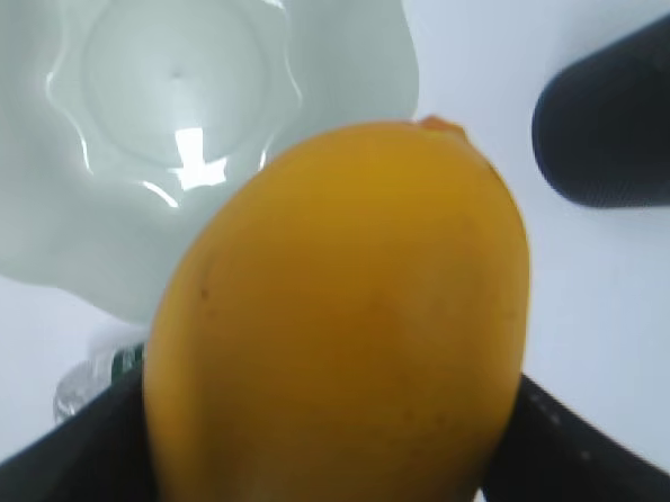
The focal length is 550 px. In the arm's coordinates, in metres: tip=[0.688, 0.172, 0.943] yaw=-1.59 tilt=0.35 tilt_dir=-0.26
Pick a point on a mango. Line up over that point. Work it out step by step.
Mango: pixel (342, 303)
Spot straight below the gripper: (322, 413)
Error right in the image ≈ -0.003 m
Error up in the image ≈ 0.029 m
Image right, in the arm's axes = (cos(yaw), sin(yaw)) = (cos(-1.59), sin(-1.59)) = (-0.019, -1.000)
Image up, in the arm's axes = (-sin(yaw), cos(yaw)) = (1.000, -0.019)
Move = error right × image right + error up × image up = -0.003 × (-0.019, -1.000) + 0.029 × (1.000, -0.019) = (0.029, 0.002) m
Goal = tip + move = (0.688, 0.172) + (0.029, 0.002) = (0.717, 0.174) m
Length of the move = √(0.029² + 0.002²) = 0.029 m
Lined up before moving (within 0.02 m)? 0.029 ≥ 0.02, so no
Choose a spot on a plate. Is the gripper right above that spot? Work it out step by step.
Plate: pixel (175, 79)
Spot straight below the gripper: (322, 413)
Error right in the image ≈ -0.057 m
Error up in the image ≈ 0.114 m
Image right, in the arm's axes = (cos(yaw), sin(yaw)) = (cos(-1.59), sin(-1.59)) = (-0.019, -1.000)
Image up, in the arm's axes = (-sin(yaw), cos(yaw)) = (1.000, -0.019)
Move = error right × image right + error up × image up = -0.057 × (-0.019, -1.000) + 0.114 × (1.000, -0.019) = (0.115, 0.055) m
Goal = tip + move = (0.688, 0.172) + (0.115, 0.055) = (0.803, 0.227) m
Length of the move = √(0.115² + 0.055²) = 0.127 m
Lined up (within 0.02 m)? 0.127 ≥ 0.02, so no
